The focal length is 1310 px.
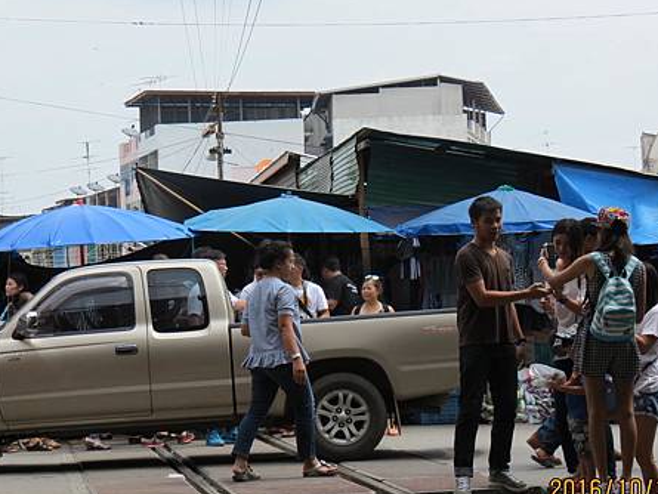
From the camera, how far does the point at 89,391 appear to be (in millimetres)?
11846

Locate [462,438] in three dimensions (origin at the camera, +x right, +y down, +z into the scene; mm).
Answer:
(928, 1335, 9126)

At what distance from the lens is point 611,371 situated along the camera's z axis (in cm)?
839

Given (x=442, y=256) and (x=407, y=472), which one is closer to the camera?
(x=407, y=472)

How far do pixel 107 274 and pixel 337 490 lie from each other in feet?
11.7

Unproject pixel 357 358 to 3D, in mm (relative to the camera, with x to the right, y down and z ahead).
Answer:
(266, 1058, 12388)

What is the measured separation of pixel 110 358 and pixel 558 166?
9042 mm

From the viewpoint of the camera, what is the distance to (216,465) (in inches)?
487

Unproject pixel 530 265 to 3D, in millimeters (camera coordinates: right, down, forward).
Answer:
(2772, 255, 18106)

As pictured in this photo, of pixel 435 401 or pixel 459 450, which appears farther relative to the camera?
pixel 435 401

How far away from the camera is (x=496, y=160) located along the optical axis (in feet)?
62.9

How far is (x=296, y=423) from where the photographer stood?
35.1ft

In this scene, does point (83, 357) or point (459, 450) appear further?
point (83, 357)

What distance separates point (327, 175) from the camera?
22.7 meters

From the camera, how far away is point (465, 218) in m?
16.6

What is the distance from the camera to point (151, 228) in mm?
16391

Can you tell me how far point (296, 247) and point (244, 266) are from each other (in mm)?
910

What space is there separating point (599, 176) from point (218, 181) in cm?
581

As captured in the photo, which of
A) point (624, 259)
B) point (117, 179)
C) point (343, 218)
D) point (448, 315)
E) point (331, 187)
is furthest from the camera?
point (117, 179)

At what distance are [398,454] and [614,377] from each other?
4.82 m

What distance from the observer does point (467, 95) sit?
68759mm

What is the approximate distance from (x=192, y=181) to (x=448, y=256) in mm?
4324

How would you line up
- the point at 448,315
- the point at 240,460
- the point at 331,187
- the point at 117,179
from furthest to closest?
the point at 117,179, the point at 331,187, the point at 448,315, the point at 240,460
